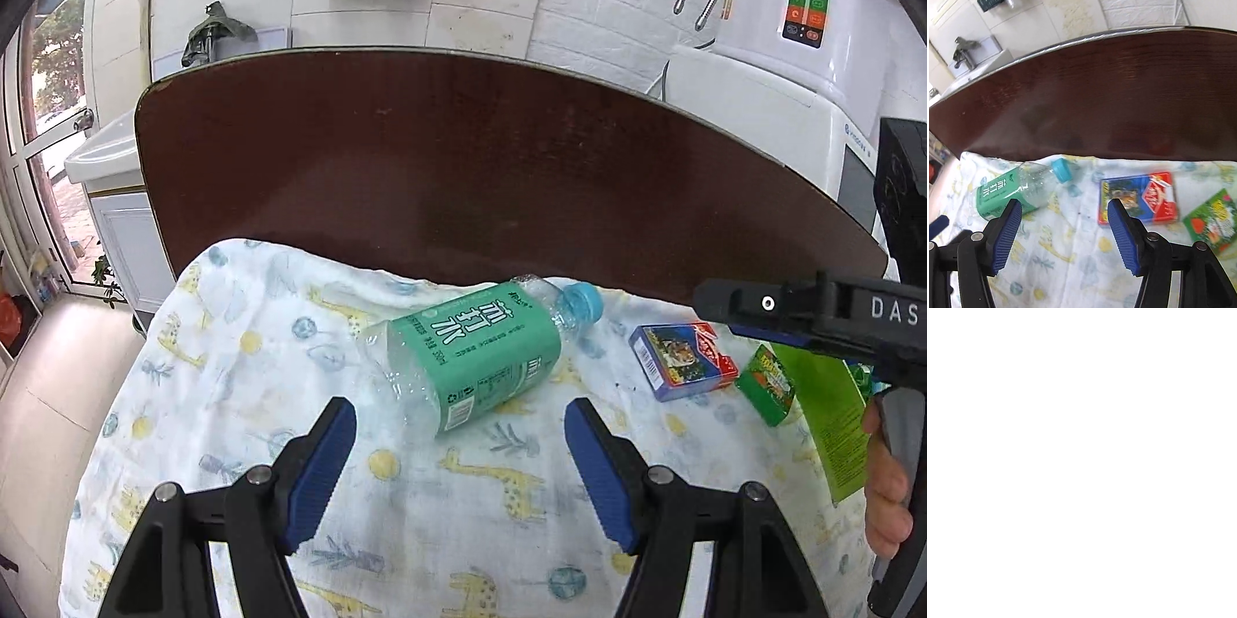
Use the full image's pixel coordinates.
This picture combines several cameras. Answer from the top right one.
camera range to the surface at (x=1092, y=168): 20.8 centimeters.
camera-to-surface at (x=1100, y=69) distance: 12.3 centimeters.
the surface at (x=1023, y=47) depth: 60.1 centimeters.
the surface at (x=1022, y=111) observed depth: 17.9 centimeters.
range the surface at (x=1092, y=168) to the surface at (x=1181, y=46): 15.9 centimeters.
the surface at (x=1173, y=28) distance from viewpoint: 8.2 centimeters.
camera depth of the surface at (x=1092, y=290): 13.9 centimeters.
